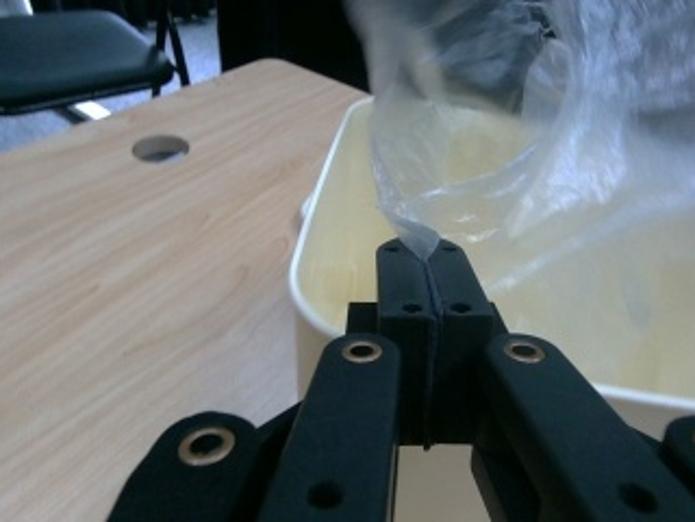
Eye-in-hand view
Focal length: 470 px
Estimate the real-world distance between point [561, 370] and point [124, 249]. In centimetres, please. 33.6 cm
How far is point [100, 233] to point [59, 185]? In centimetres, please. 7.5 cm
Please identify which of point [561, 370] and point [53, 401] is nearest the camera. point [561, 370]
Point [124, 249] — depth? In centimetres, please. 34.4 cm
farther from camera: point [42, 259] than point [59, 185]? no
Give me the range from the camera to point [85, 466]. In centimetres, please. 23.3 cm
